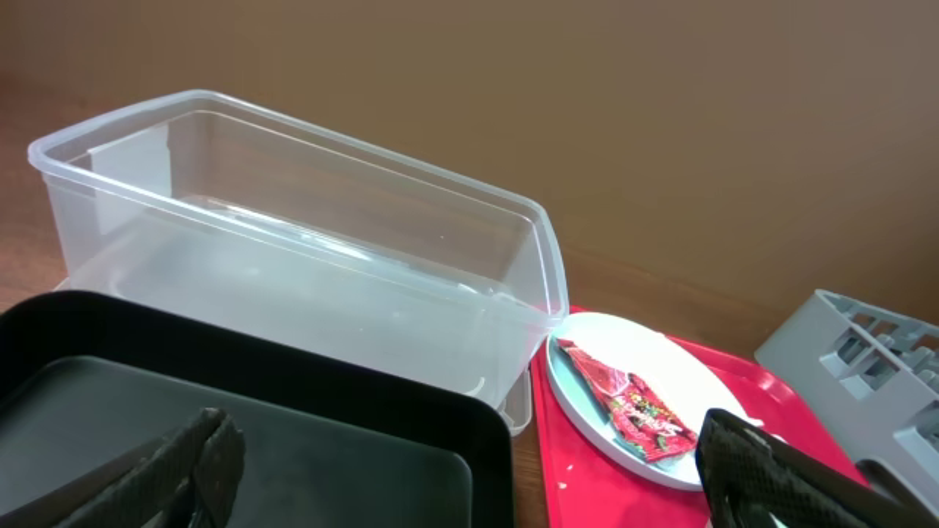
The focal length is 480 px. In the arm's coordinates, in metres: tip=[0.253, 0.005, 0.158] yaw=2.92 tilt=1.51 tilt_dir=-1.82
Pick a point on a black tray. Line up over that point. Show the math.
Black tray: pixel (266, 427)
Going straight down, the gripper lands: below the picture
Error right in the picture ≈ -0.064 m
Error up in the picture ≈ 0.123 m
Picture right, in the arm's axes = (cos(yaw), sin(yaw)) = (cos(2.92), sin(2.92)) = (-0.976, 0.220)
Picture up, in the arm's axes = (-sin(yaw), cos(yaw)) = (-0.220, -0.976)
Move = error right * picture right + error up * picture up = -0.064 * (-0.976, 0.220) + 0.123 * (-0.220, -0.976) = (0.035, -0.134) m
Target = tip + move = (0.253, 0.005) + (0.035, -0.134) = (0.288, -0.129) m
Length of the move = sqrt(0.035^2 + (-0.134)^2) = 0.138 m
Lined up before the move (within 0.02 m)? 0.138 >= 0.02, so no
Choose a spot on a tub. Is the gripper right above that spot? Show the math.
Tub: pixel (295, 220)
Going straight down, the gripper lands: below the picture
Error right in the picture ≈ -0.118 m
Error up in the picture ≈ 0.336 m
Picture right, in the arm's axes = (cos(yaw), sin(yaw)) = (cos(2.92), sin(2.92)) = (-0.976, 0.220)
Picture up, in the arm's axes = (-sin(yaw), cos(yaw)) = (-0.220, -0.976)
Move = error right * picture right + error up * picture up = -0.118 * (-0.976, 0.220) + 0.336 * (-0.220, -0.976) = (0.041, -0.354) m
Target = tip + move = (0.253, 0.005) + (0.041, -0.354) = (0.294, -0.349) m
Length of the move = sqrt(0.041^2 + (-0.354)^2) = 0.356 m
Lined up (within 0.02 m)? 0.356 >= 0.02, so no
